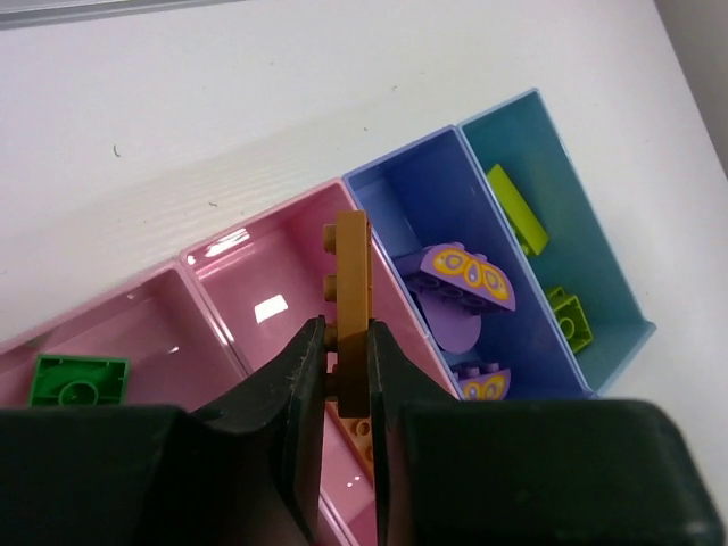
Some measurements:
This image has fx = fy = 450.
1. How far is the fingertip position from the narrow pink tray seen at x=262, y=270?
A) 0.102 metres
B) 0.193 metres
A
